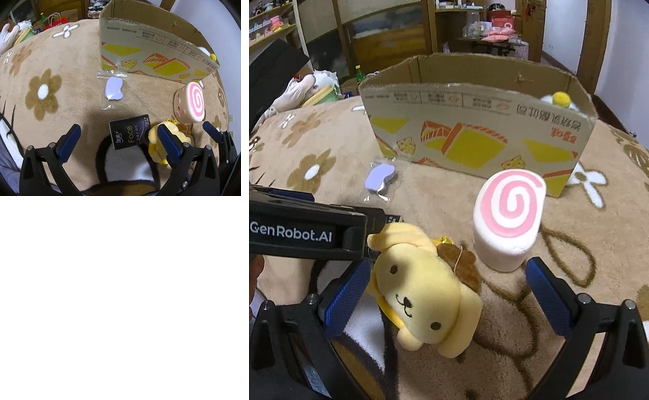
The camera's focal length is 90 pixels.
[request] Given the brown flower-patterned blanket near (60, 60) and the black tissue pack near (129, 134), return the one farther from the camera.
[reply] The brown flower-patterned blanket.
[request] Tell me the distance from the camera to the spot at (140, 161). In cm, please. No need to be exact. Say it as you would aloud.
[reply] Fourteen centimetres.
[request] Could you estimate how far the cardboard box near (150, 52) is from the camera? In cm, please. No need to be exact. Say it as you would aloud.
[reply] Twelve centimetres.
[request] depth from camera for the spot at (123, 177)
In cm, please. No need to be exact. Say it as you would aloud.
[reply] Thirteen centimetres.
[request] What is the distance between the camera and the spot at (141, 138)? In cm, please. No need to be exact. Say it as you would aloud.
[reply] Thirteen centimetres.
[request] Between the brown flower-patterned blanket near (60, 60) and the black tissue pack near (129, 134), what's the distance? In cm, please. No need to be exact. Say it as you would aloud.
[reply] Twenty-two centimetres.
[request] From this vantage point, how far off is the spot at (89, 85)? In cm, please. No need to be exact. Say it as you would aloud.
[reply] Seventeen centimetres.
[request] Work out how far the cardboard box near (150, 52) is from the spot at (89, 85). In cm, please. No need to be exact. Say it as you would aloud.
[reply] Twelve centimetres.
